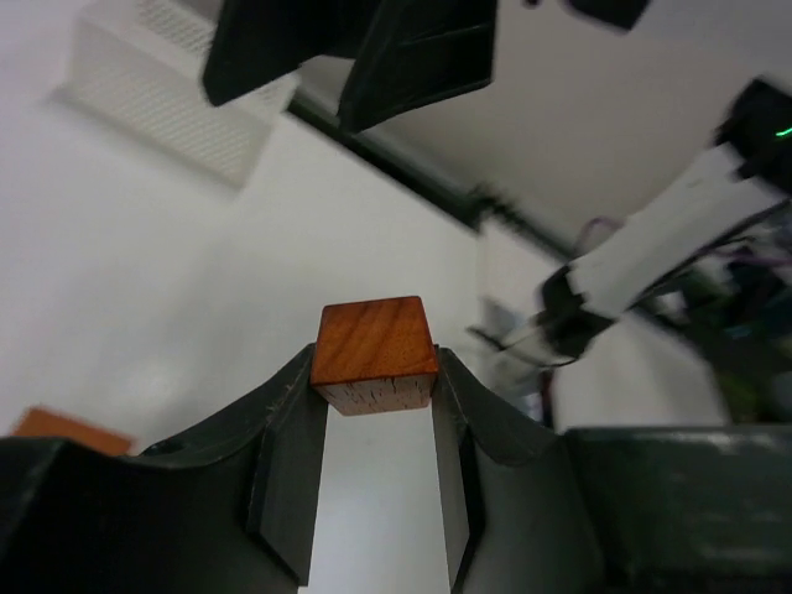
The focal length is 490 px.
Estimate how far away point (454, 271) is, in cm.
72.2
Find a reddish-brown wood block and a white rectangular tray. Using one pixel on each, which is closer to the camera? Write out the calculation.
Reddish-brown wood block: at (373, 353), depth ≈ 12.3 cm
White rectangular tray: at (173, 99), depth ≈ 50.1 cm
Compare the depths: 12.3 < 50.1
Answer: reddish-brown wood block
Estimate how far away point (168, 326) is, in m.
0.426
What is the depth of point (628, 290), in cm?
49.7
